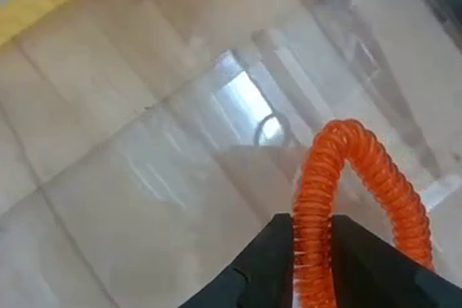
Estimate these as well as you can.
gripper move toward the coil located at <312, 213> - Left: 0.001 m / up: 0.004 m / forward: 0.001 m.
